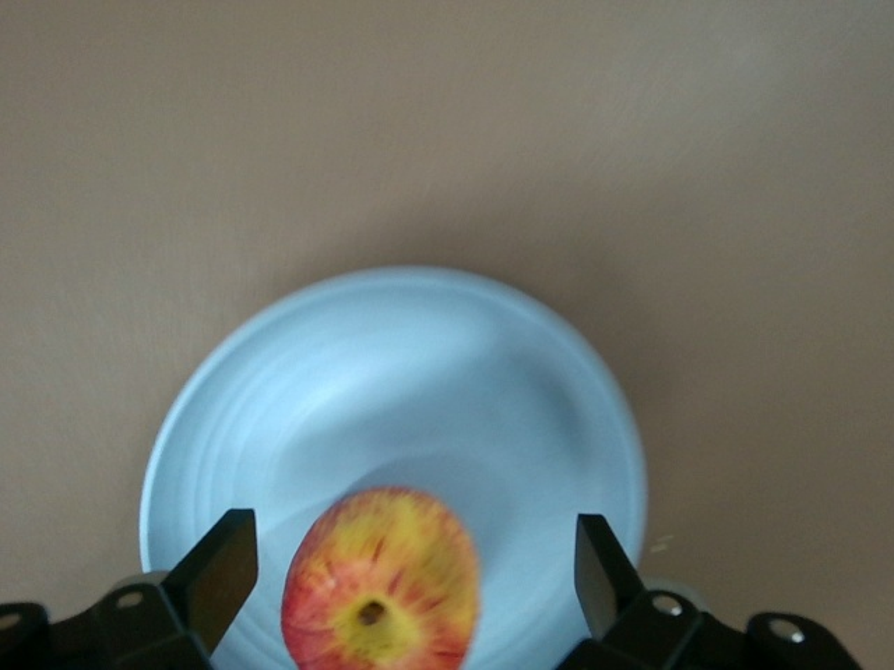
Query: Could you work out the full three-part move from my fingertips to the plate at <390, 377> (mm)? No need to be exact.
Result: 16 millimeters to the left, 40 millimeters up and 72 millimeters forward, relative to the hand.
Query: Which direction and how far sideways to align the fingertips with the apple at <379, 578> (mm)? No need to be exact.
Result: Roughly 14 millimeters to the left.
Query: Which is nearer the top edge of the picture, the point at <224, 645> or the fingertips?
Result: The fingertips are nearer the top of the picture than the point at <224, 645>.
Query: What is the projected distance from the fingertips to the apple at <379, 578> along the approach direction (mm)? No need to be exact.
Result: Approx. 13 millimeters.
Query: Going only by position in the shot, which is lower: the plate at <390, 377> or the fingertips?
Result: The fingertips are lower in the shot.
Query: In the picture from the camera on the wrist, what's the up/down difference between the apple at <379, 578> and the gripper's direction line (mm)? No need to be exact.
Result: 18 millimeters down relative to the gripper axis.
